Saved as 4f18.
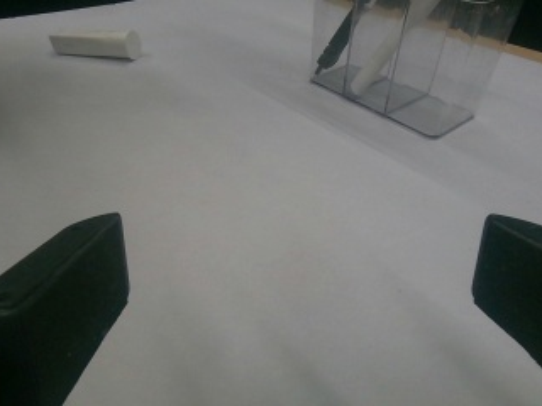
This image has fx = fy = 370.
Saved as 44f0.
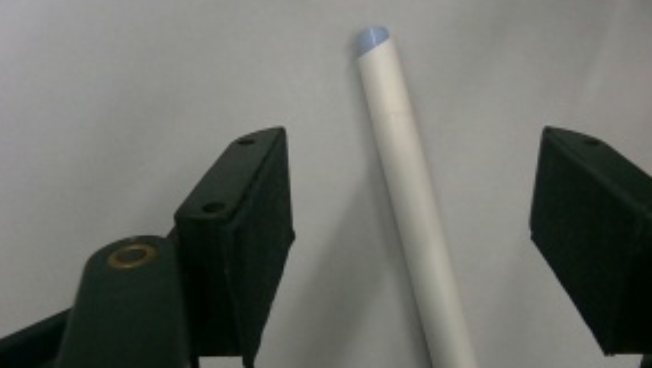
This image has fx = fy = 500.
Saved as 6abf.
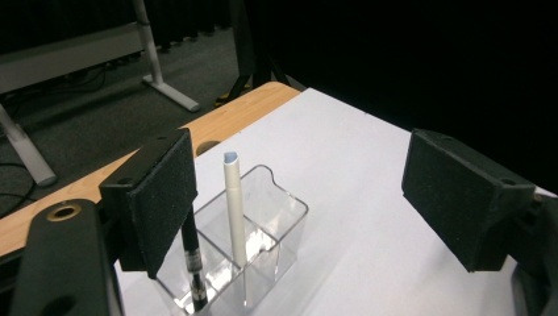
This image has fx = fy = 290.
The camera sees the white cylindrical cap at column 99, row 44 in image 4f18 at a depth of 34.8 centimetres.
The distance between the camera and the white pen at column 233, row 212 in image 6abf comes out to 24.8 centimetres.
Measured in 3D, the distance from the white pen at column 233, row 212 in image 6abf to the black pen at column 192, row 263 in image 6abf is 5.3 centimetres.
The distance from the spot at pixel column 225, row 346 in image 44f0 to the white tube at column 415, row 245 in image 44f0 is 8.0 centimetres.
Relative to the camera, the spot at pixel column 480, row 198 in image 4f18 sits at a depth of 20.9 centimetres.
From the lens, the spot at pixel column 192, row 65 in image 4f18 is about 34.7 centimetres away.
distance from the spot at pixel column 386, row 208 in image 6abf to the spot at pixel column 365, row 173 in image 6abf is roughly 6.5 centimetres
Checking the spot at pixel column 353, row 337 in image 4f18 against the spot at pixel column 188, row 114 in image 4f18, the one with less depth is the spot at pixel column 353, row 337 in image 4f18.
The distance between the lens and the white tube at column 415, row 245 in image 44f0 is 14.7 centimetres.
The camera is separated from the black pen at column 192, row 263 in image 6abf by 21.7 centimetres.
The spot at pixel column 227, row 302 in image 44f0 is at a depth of 7.7 centimetres.
